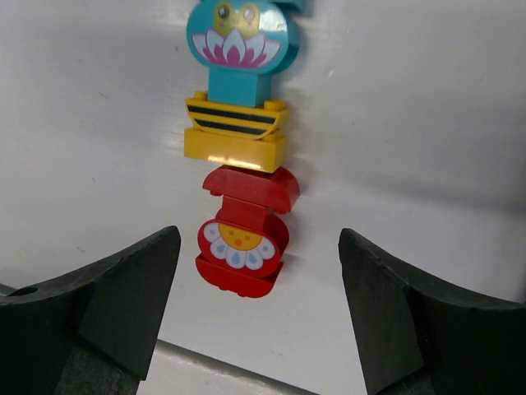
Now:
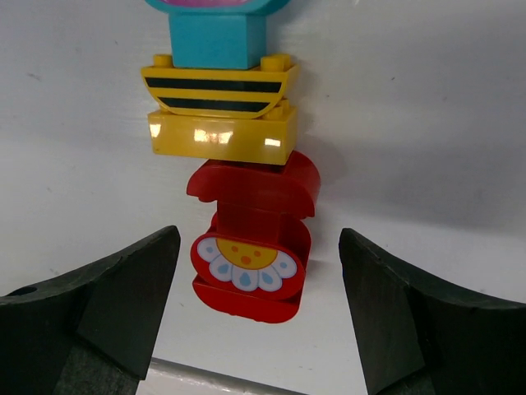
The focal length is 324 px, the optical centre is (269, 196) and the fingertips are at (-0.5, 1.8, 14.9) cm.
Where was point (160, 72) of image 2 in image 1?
[198, 103]
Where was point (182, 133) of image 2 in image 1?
[206, 144]
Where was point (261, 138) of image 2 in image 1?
[259, 153]
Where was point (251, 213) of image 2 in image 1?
[246, 206]
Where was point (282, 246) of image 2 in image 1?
[265, 233]
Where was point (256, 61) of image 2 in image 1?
[261, 103]
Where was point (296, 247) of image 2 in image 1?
[276, 235]
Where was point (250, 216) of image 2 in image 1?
[245, 208]
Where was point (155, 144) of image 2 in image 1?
[186, 150]
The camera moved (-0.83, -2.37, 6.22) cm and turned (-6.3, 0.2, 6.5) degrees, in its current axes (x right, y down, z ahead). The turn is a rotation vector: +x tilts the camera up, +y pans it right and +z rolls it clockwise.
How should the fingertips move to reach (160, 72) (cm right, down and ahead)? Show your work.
Same point in image 1: (198, 103)
Lens distortion: small
Without the rotation = (198, 103) rotated by (6.3, -0.2, -6.5) degrees = (182, 72)
Parallax in x = 182 - 160 = 22 px
Pixels from centre = 182 - 269 = -87 px
Depth = (focal length * move right - pixels from centre * move ahead) / parallax = (324 * (-0.83) - (-87) * 6.22) / 22 = (-268.92 - (-541.14)) / 22 = 272.22 / 22 = 12.4 cm
Right of the camera = (x - centre x) * depth / focal length = (160 - 269) * 12.4 / 324 = -4.2 cm
Down from the camera = (y - centre y) * depth / focal length = (72 - 196) * 12.4 / 324 = -4.7 cm
From the fingertips = (right, down, depth) - fingertips = (-4.2, -4.7, 12.4) - (-0.5, 1.8, 14.9) = (-3.7, -6.5, -2.5) cm
Between the fingers? no
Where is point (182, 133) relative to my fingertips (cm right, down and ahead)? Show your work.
Same point in image 1: (206, 144)
Lens distortion: small
Without the rotation = (206, 144) rotated by (6.3, -0.2, -6.5) degrees = (196, 114)
Parallax in y = 114 - 133 = -19 px
Pixels from centre = 114 - 196 = -82 px
Depth = (focal length * move down - pixels from centre * move ahead) / parallax = (324 * (-2.37) - (-82) * 6.22) / (-19) = (-767.88 - (-510.04)) / (-19) = -257.84 / (-19) = 13.6 cm
Right of the camera = (x - centre x) * depth / focal length = (182 - 269) * 13.6 / 324 = -3.7 cm
Down from the camera = (y - centre y) * depth / focal length = (133 - 196) * 13.6 / 324 = -2.6 cm
From the fingertips = (right, down, depth) - fingertips = (-3.7, -2.6, 13.6) - (-0.5, 1.8, 14.9) = (-3.2, -4.4, -1.3) cm
Between the fingers? no
